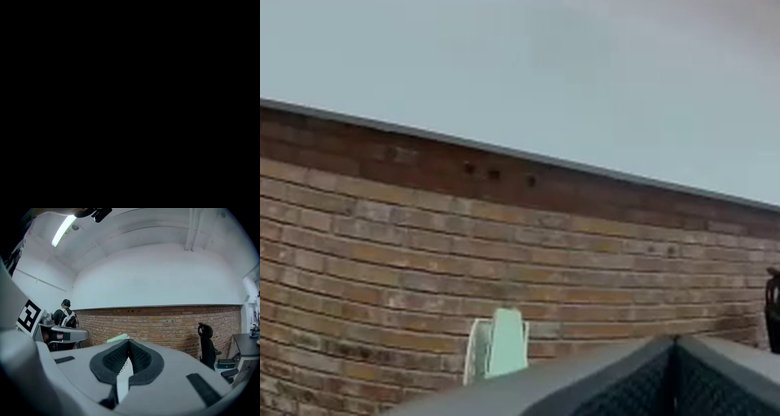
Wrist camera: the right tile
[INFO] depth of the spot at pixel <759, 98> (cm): 93
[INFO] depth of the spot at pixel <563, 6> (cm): 90
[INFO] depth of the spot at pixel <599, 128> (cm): 88
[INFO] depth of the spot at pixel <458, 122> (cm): 86
